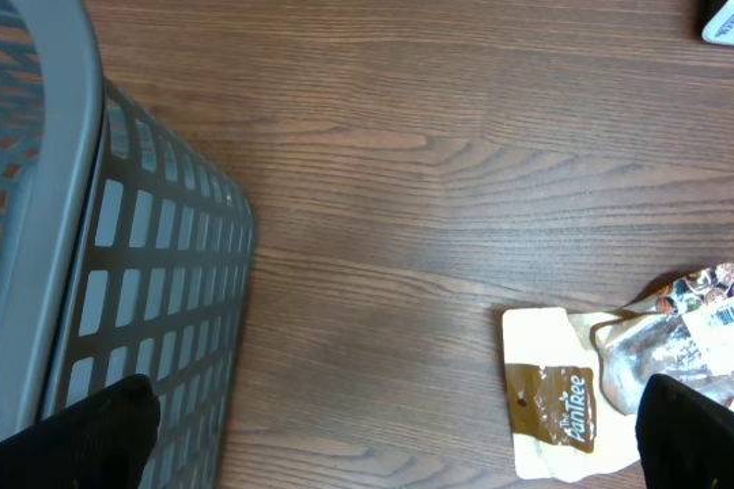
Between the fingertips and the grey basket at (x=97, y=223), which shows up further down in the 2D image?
The fingertips
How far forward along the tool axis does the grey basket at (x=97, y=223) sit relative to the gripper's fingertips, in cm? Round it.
8
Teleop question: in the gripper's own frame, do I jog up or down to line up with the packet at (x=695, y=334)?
down
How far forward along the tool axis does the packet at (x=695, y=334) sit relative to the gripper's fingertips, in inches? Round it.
8
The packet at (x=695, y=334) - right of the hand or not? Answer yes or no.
Yes
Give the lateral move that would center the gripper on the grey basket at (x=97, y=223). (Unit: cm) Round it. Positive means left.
10
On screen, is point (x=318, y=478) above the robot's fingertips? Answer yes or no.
No
